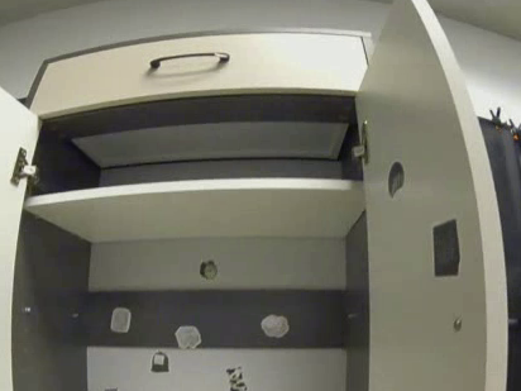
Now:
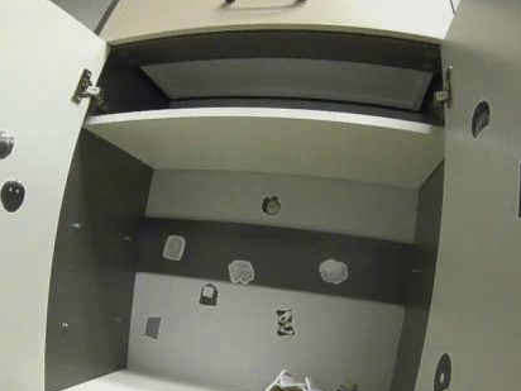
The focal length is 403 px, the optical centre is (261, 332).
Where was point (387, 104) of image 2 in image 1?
[309, 156]
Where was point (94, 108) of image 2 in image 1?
[31, 188]
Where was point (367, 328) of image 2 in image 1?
[314, 375]
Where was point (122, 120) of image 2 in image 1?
[59, 201]
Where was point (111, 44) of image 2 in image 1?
[43, 118]
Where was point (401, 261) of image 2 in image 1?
[337, 308]
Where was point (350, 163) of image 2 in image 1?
[277, 222]
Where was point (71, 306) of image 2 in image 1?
[33, 386]
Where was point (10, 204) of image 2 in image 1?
out of view
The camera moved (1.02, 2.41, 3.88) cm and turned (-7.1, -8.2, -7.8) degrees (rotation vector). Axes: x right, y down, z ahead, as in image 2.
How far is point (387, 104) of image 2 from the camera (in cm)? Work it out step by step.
In image 1: (309, 156)
Lens distortion: too large to triangulate
Estimated depth ~ 60.2 cm
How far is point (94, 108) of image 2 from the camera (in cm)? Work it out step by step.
In image 1: (31, 188)
Lens distortion: too large to triangulate
Estimated depth ~ 45.8 cm
